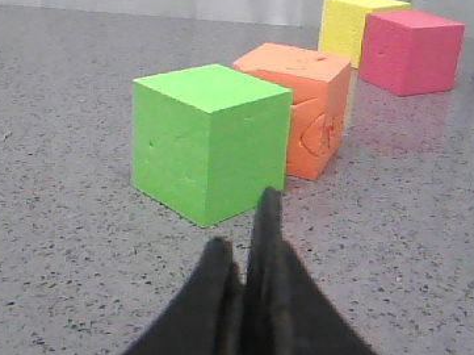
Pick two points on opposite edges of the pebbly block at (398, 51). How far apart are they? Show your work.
Actual size ≈ 8.2 cm
Endpoints: (363, 45), (457, 61)
Size in pixels = √((457 - 363)² + (61 - 45)²) = 95 px
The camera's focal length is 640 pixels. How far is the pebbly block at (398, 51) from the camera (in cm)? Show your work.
Distance = focal length × actual size / size in pixels = 640 × 8.2 / 95 = 55.2 cm
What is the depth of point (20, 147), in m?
0.390
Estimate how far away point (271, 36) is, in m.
0.725
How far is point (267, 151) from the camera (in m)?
0.334
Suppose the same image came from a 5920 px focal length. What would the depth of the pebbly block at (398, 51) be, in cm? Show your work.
Distance = focal length × actual size / size in pixels = 5920 × 8.2 / 95 = 511.0 cm
